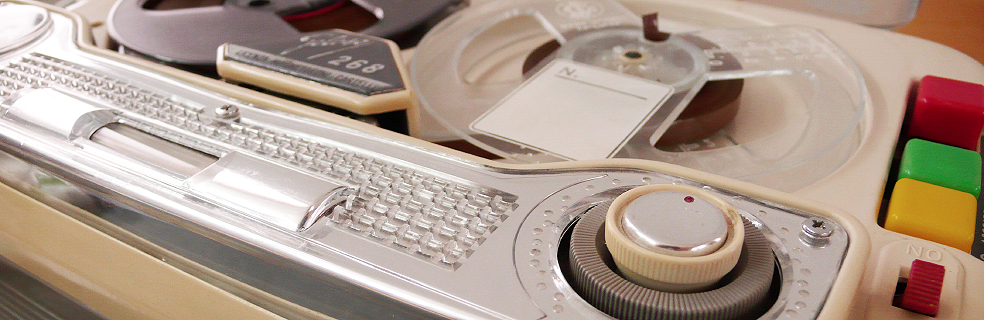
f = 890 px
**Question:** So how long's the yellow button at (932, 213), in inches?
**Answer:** Approximately 0.6 inches.

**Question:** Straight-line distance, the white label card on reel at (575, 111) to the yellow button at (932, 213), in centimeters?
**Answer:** Around 7.8 centimeters, point to point.

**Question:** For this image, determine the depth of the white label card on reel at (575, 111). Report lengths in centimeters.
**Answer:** I'd say 20.6 centimeters.

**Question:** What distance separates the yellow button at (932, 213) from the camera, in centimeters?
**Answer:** 16.5 centimeters.

